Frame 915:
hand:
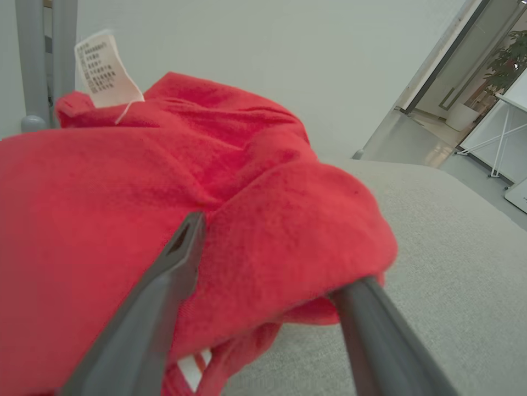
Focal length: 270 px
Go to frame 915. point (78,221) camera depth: 9.4 cm
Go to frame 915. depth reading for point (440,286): 32.7 cm
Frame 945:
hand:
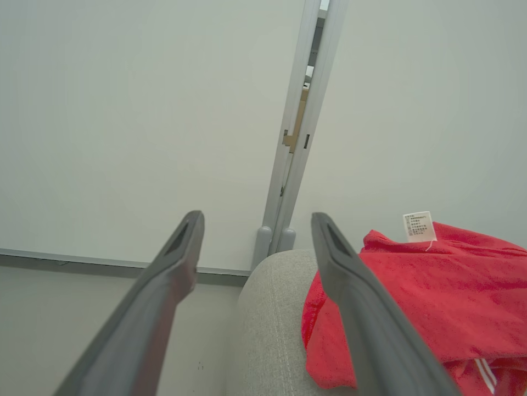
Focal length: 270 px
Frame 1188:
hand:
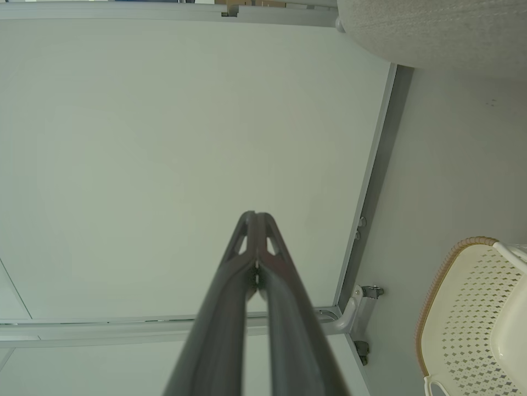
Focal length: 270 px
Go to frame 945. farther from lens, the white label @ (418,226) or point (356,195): point (356,195)
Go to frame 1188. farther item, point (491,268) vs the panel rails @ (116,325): the panel rails @ (116,325)
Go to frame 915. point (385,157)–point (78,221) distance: 235.9 cm
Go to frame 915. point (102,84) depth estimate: 12.2 cm
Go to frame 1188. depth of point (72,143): 67.8 cm
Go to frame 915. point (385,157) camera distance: 218.7 cm
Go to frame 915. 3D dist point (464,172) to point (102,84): 337.4 cm
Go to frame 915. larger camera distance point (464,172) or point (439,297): point (464,172)
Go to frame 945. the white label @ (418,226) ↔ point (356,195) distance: 47.4 cm
